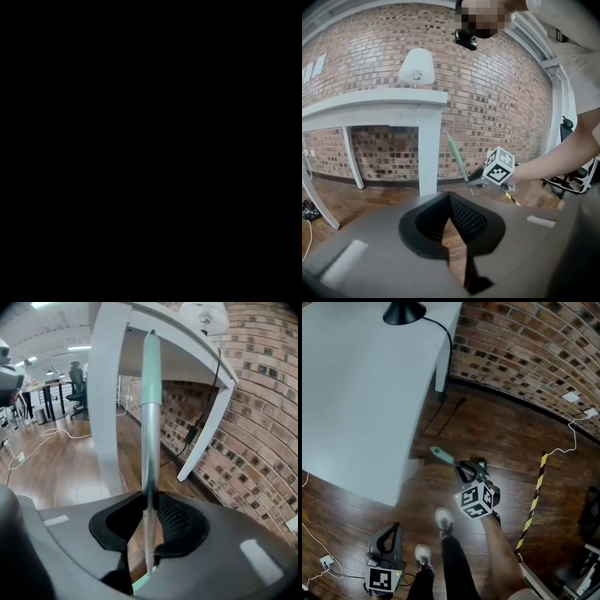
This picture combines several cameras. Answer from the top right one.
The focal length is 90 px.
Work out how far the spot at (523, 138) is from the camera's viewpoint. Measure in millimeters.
From where the picture was taken, the spot at (523, 138) is about 1162 mm away.
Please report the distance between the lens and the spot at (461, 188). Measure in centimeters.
From where the picture was taken, the spot at (461, 188) is about 92.1 cm away.
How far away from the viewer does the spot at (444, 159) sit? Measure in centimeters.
From the viewpoint of this photo, the spot at (444, 159) is 90.0 cm away.
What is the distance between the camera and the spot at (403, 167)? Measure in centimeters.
The z-distance from the camera to the spot at (403, 167) is 80.5 cm.
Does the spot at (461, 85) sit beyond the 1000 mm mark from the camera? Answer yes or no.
No
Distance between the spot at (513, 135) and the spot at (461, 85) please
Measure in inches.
The spot at (513, 135) and the spot at (461, 85) sit about 36.3 in from each other.
